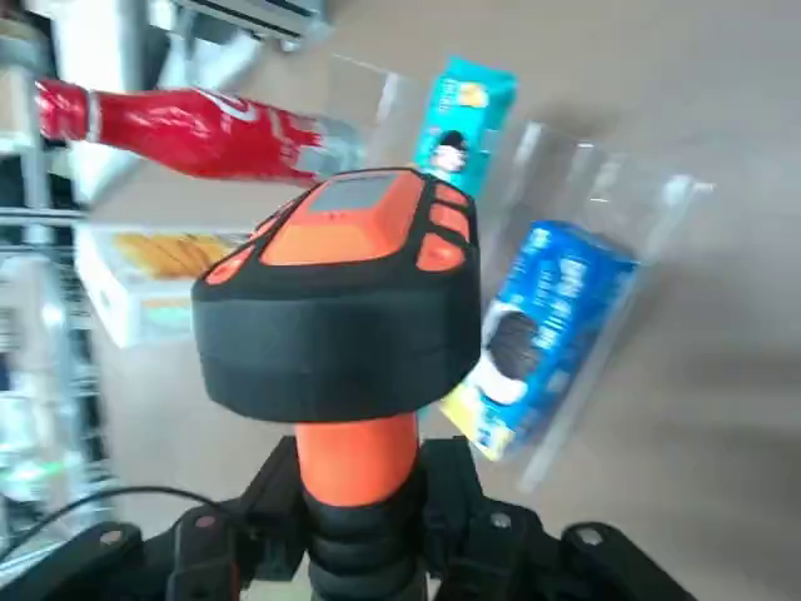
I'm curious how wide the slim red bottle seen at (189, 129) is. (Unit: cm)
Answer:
4.9
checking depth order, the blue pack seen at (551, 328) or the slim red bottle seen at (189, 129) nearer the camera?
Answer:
slim red bottle
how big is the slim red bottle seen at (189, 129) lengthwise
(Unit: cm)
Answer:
18.3
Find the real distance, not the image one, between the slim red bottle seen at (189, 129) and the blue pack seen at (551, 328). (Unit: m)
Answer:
0.256
